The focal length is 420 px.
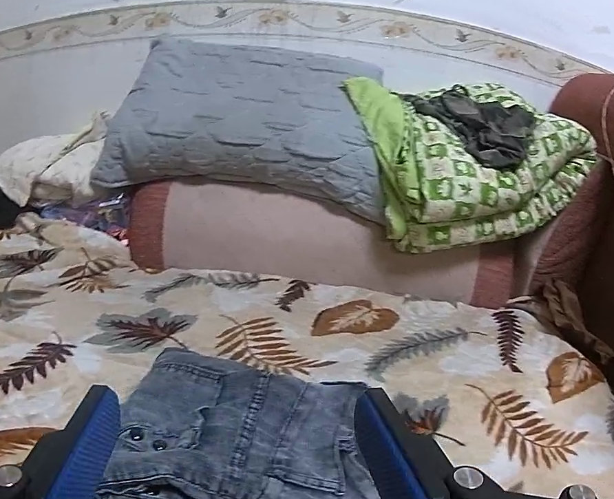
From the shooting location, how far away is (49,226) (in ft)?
2.550

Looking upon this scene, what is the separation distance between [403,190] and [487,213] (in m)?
0.160

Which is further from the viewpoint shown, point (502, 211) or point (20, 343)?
point (502, 211)

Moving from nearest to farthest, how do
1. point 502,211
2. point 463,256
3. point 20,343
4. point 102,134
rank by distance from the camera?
point 20,343 < point 502,211 < point 463,256 < point 102,134

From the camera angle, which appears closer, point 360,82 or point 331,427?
point 331,427

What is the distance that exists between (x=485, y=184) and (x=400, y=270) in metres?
0.228

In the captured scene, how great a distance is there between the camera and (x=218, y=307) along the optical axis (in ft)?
2.198

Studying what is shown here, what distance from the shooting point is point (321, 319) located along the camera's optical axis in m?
0.675

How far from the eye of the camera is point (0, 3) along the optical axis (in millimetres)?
894

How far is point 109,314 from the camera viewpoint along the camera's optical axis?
1.965 ft

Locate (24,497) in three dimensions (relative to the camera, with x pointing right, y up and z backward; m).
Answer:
(-0.054, -0.049, -0.059)

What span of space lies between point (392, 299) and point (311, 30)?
658 millimetres

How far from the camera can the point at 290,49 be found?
95.2 cm

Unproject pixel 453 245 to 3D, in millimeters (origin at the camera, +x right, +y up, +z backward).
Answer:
(262, 10, -724)

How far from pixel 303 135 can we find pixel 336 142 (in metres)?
0.061

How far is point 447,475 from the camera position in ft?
0.259

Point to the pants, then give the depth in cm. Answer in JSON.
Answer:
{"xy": [240, 448], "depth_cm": 32.6}

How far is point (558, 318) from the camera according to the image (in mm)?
672
